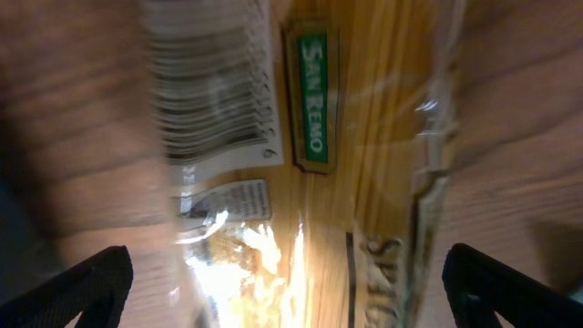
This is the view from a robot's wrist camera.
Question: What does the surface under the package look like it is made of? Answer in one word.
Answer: Wood

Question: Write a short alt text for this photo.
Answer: A shiny, see-through San Remo package lies on a brown surface, seen from above between two dark gripper tips.

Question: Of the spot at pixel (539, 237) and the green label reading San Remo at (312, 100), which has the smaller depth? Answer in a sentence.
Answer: In this photo, of the spot at pixel (539, 237) and the green label reading San Remo at (312, 100), the one closer to the camera is the green label reading San Remo at (312, 100).

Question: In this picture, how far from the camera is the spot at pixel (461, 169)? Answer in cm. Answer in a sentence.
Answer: The spot at pixel (461, 169) has a depth from the camera of 11.4 cm.

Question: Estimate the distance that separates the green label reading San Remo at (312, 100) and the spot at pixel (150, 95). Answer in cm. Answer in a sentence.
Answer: The green label reading San Remo at (312, 100) and the spot at pixel (150, 95) are 7.6 cm apart.

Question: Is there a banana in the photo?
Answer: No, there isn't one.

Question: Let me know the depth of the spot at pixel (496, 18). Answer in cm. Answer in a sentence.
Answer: The camera's distance to the spot at pixel (496, 18) comes out to 9.4 cm.

